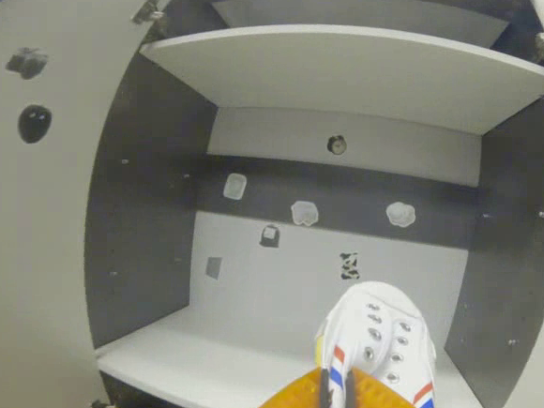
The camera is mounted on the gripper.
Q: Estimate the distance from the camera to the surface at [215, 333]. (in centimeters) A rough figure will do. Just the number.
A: 42
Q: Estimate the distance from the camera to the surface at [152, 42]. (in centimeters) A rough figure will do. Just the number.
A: 32
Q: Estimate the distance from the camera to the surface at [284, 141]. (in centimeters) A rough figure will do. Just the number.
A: 50
